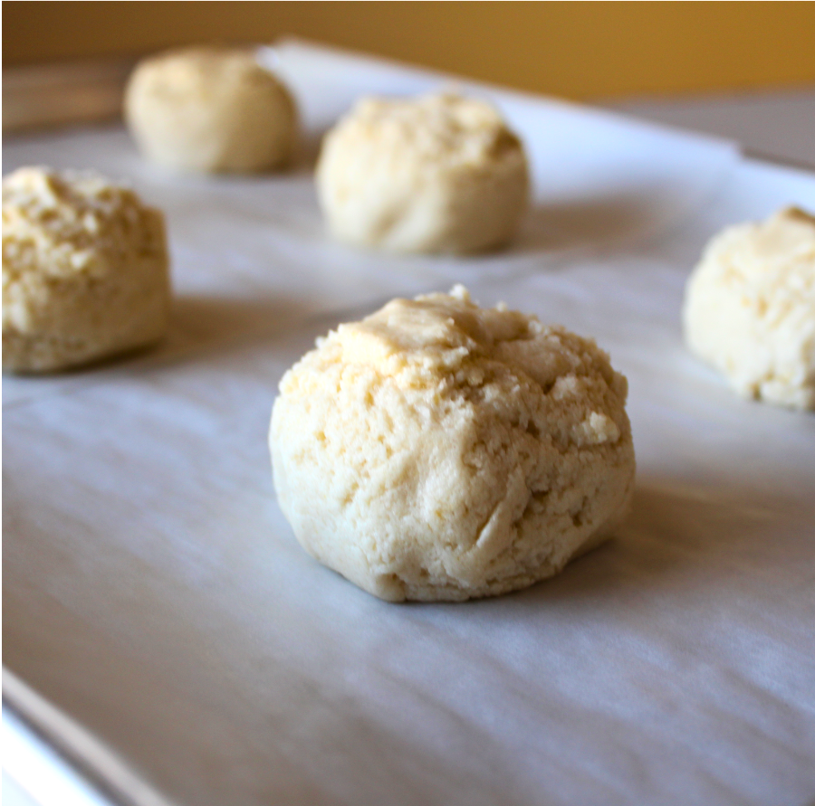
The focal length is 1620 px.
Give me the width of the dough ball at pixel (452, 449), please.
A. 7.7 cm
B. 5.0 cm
B
